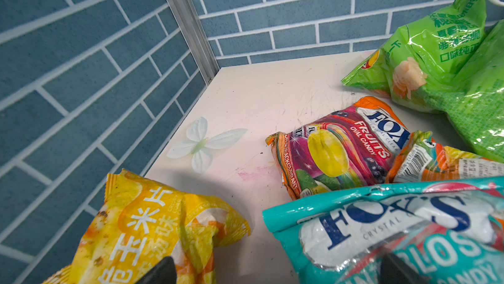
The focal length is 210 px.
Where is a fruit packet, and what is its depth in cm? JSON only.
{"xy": [339, 153], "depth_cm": 18.1}
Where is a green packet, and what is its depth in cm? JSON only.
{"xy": [420, 58], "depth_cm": 21.2}
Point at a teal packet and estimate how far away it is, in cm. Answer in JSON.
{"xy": [428, 221], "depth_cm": 8.9}
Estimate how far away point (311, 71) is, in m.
0.363
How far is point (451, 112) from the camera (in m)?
0.164
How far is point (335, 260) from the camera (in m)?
0.095
